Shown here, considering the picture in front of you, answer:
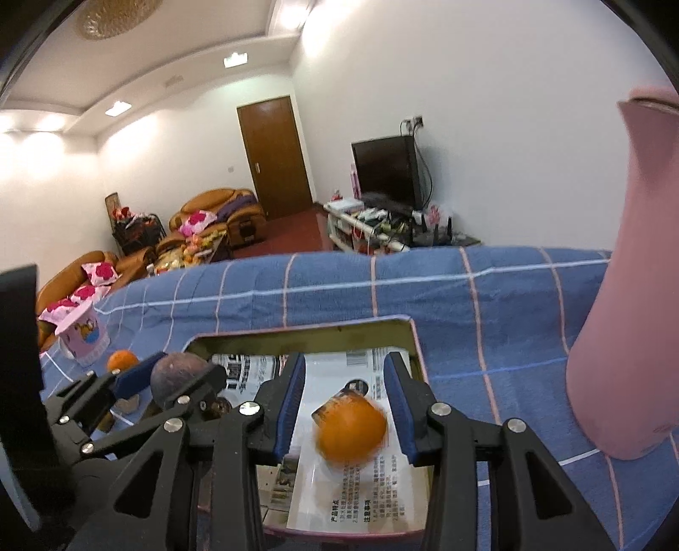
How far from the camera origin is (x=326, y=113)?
253.5 cm

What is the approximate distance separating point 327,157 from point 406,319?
3.361 meters

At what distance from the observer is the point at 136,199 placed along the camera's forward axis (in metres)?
3.123

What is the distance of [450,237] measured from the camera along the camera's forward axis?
118.7 cm

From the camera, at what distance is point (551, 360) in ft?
0.541

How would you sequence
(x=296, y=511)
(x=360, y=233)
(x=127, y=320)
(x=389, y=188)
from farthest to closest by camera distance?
(x=360, y=233)
(x=389, y=188)
(x=127, y=320)
(x=296, y=511)

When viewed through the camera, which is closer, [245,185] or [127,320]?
[127,320]

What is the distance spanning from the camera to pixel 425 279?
0.225 m

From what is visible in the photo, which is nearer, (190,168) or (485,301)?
(485,301)

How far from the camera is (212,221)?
10.162ft

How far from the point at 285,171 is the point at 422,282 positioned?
4.337 m

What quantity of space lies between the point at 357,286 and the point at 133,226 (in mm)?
4233

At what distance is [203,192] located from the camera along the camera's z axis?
3.406 m

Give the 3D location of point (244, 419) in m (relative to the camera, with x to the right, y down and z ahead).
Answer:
(-0.030, 0.039, 0.069)

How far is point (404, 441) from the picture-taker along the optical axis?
72mm

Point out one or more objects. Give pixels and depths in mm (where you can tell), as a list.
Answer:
- tall pink jug (628, 297)
- orange (352, 430)
- tin tray (297, 333): 211 mm

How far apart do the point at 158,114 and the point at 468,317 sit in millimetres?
4936

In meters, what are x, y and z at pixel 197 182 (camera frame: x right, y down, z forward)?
(-2.315, -1.763, 3.464)
